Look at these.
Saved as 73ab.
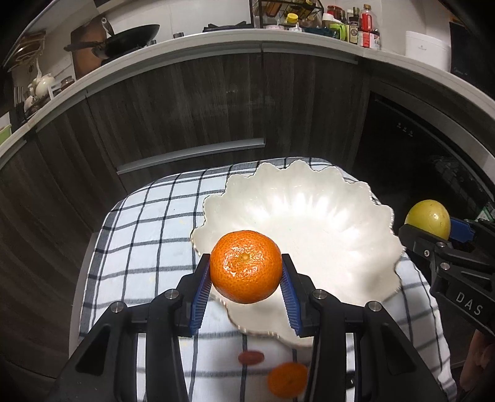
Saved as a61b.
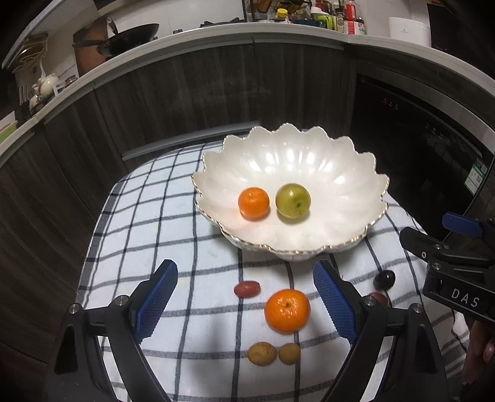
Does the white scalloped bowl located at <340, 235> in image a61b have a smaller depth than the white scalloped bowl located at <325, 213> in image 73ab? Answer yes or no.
yes
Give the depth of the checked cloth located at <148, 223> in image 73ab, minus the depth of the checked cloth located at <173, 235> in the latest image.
57mm
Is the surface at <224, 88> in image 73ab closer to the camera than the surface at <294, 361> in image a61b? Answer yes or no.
no
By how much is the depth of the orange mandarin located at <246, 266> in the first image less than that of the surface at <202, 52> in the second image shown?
354mm
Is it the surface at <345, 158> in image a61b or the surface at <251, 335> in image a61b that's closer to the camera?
the surface at <251, 335> in image a61b
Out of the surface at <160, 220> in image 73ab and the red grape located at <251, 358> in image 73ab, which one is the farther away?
the surface at <160, 220> in image 73ab
